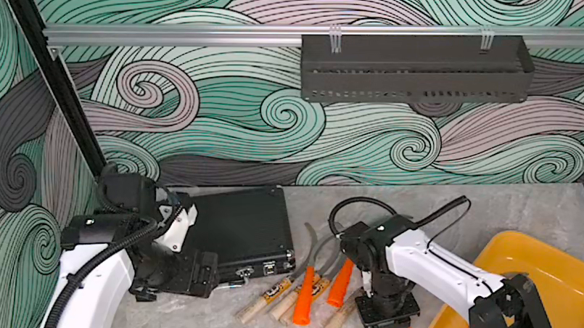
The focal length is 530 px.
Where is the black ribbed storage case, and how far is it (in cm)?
(233, 227), 123.2 cm
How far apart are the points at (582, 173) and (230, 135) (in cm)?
83.0
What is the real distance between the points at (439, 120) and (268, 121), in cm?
37.0
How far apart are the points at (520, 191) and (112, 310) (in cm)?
97.9
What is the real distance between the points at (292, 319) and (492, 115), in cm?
61.1
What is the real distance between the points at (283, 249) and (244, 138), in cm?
29.9
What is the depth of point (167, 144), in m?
1.183
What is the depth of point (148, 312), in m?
1.023
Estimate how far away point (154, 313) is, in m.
1.022
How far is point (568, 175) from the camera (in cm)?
125.7
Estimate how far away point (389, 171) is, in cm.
124.3
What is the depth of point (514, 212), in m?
1.196
